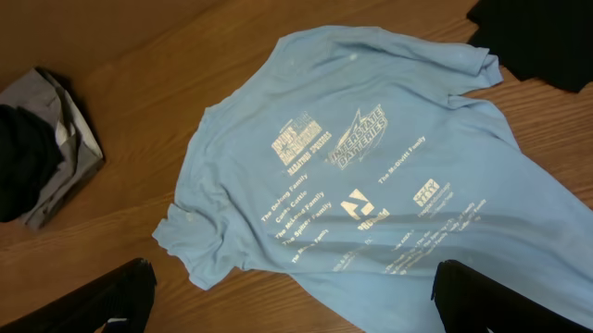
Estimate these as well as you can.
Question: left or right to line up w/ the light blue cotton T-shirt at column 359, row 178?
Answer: right

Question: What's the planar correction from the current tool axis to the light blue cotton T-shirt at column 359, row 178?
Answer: right 101 mm and down 147 mm

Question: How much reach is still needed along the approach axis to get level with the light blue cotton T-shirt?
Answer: 355 mm

